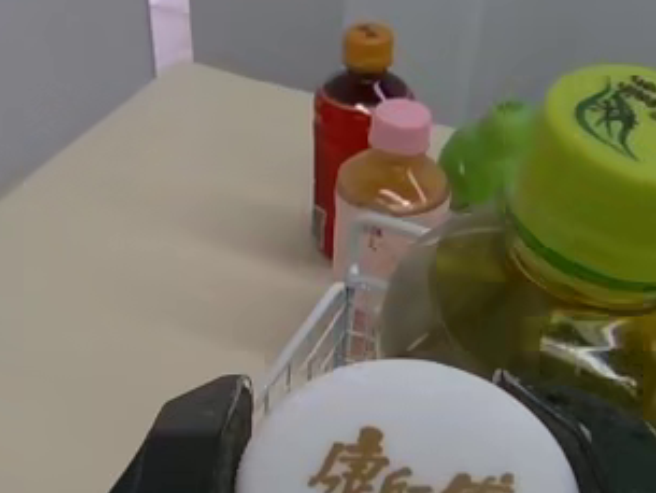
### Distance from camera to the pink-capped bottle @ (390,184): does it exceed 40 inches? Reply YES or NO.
NO

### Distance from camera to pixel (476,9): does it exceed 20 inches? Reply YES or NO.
YES

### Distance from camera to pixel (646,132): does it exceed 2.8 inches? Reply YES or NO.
YES

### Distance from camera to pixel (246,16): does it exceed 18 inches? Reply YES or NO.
YES

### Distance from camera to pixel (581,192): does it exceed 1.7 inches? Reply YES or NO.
YES

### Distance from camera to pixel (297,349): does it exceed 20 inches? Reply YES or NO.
NO

